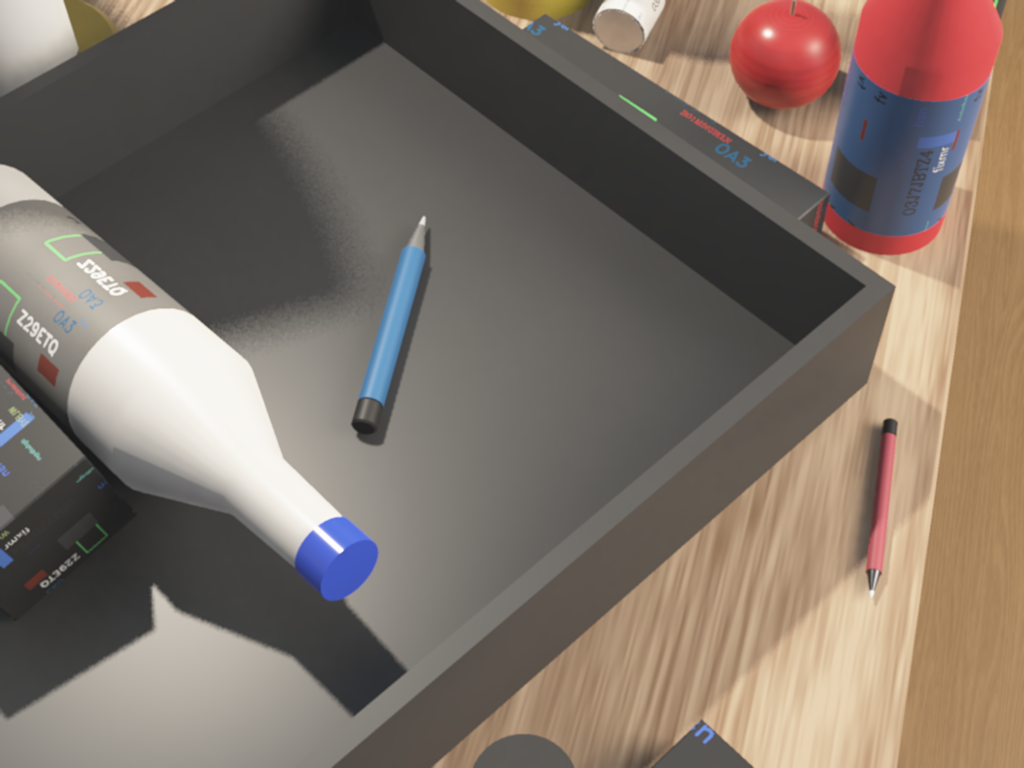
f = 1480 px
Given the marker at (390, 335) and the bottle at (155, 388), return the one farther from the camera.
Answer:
marker
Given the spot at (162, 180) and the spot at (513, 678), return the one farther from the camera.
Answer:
spot at (162, 180)
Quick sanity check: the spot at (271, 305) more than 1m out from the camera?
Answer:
No
